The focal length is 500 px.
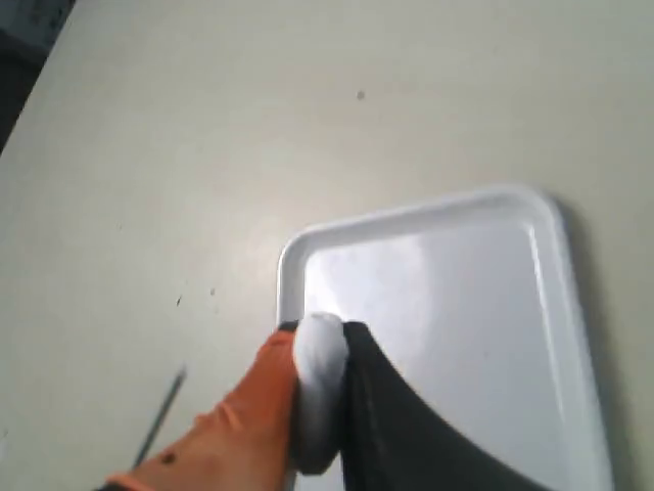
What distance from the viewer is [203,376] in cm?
39.4

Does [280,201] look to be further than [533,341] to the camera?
Yes

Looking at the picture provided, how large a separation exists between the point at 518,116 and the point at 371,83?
0.407 feet

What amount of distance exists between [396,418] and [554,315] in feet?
0.69

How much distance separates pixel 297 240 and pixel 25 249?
467 millimetres

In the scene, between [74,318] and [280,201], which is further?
[74,318]

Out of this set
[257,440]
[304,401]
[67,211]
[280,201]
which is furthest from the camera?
[67,211]

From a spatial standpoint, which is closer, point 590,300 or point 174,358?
point 590,300

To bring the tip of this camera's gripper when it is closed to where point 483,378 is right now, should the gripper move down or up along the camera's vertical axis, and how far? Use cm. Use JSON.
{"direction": "down", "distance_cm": 5.1}

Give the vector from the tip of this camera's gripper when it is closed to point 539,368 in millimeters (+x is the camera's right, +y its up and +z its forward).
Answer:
(108, -41, 135)

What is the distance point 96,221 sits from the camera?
0.57 meters

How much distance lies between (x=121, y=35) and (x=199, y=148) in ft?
1.02

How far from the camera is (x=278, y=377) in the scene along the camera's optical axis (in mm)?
89

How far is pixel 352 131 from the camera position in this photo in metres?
0.39

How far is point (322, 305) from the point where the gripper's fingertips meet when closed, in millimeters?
228

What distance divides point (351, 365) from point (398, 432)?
0.082 feet

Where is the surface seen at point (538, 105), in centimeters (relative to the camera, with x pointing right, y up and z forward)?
(12.8, 7.1, 30.6)

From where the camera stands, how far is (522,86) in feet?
1.04

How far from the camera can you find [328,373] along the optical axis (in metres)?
0.09

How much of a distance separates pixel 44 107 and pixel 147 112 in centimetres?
30.0

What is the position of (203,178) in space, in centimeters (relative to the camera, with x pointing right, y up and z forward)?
(-11.5, 4.3, 47.7)

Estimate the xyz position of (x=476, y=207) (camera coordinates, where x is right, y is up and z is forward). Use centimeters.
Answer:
(8.9, 1.0, 29.7)

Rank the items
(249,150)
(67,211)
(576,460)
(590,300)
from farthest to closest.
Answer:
(67,211), (249,150), (590,300), (576,460)

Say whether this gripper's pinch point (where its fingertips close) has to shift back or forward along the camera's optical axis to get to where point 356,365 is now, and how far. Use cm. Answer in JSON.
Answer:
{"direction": "back", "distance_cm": 2.5}

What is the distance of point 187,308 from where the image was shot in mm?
431

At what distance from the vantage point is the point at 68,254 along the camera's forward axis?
22.93 inches

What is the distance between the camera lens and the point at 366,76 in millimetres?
399
